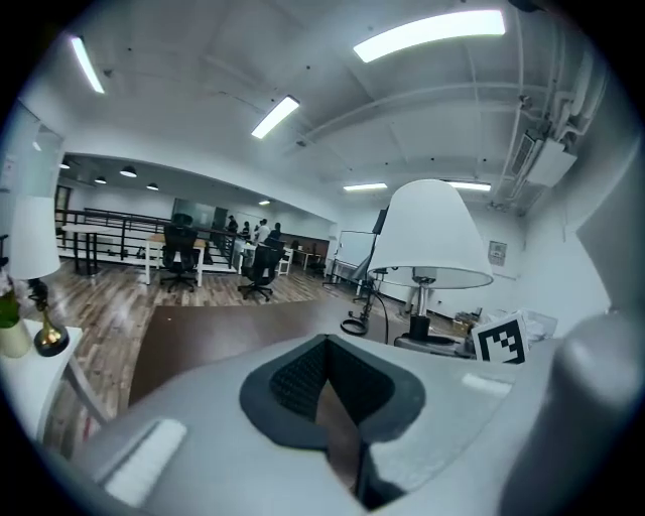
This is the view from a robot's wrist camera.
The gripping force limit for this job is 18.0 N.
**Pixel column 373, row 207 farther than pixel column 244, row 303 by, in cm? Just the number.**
243

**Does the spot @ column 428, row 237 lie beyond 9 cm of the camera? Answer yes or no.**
yes

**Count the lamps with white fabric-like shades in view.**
There are two lamps with white shades.

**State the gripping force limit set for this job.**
The gripping force limit is 18.0 N.

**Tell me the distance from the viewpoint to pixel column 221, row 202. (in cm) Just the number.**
460

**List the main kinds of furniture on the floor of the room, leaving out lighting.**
Office chairs, tables and desks

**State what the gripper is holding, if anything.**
The gripper does not appear to be holding anything.

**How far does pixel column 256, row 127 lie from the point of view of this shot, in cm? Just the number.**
180

